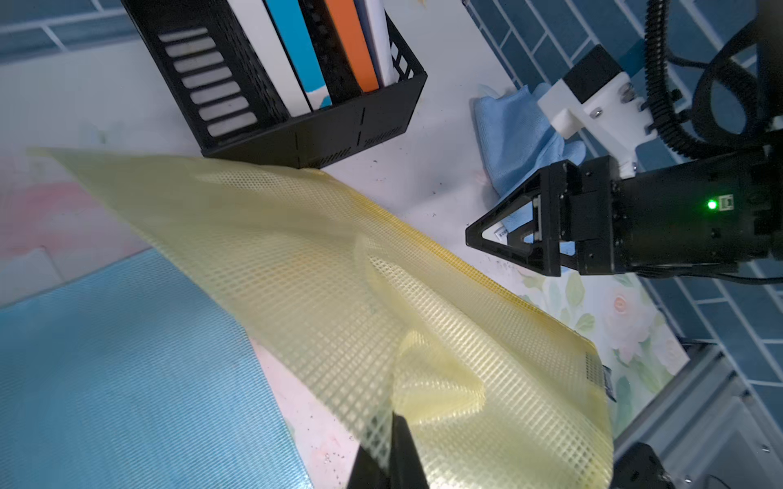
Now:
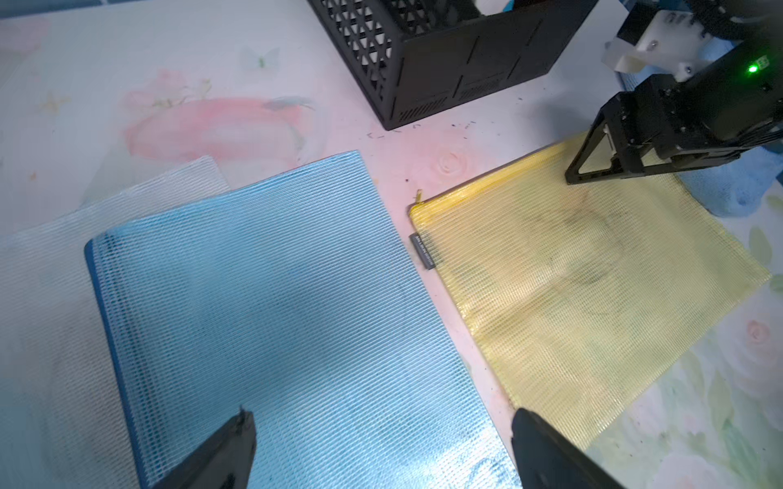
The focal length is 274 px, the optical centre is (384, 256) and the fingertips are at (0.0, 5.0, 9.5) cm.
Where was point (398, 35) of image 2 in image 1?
[199, 149]
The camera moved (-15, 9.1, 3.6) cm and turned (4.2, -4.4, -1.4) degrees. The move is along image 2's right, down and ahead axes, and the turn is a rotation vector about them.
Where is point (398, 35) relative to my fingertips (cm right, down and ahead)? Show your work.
Same point in image 1: (199, 149)
Lens distortion: small
With the camera's turn undone = (199, 149) rotated by (-4.2, 4.4, 1.4) degrees = (234, 172)
Disparity in x = 234 − 398 = -164 px
Pixels from centre = 234 − 384 = -150 px
Depth = (focal length × move right − pixels from centre × move ahead) ÷ disparity = (274 × (-15) − (-150) × 3.6) ÷ (-164) = (-4110 − (-540)) ÷ (-164) = -3570 ÷ (-164) = 21.8 cm
Right of the camera ≈ 1.1 cm
Down from the camera ≈ -16.5 cm
From the fingertips = (right, down, depth) − fingertips = (1.1, -16.5, 21.8) − (0.0, 5.0, 9.5) = (1.1, -21.5, 12.3) cm
Between the fingers? no
